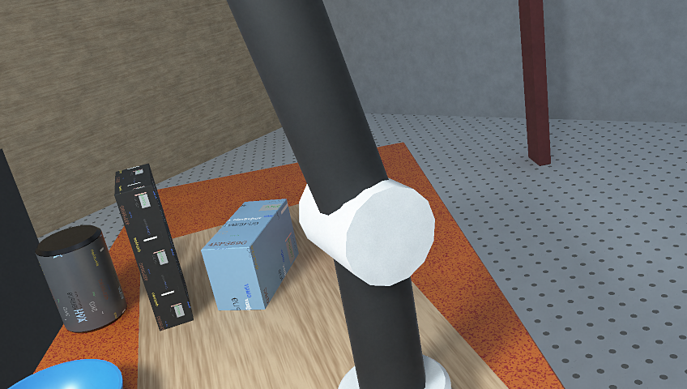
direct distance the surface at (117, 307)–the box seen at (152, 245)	124 millimetres
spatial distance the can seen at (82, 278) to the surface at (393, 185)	454 millimetres
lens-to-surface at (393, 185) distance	396 millimetres
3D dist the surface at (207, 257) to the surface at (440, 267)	268 millimetres
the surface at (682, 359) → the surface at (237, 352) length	1242 millimetres
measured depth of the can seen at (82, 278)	692 millimetres
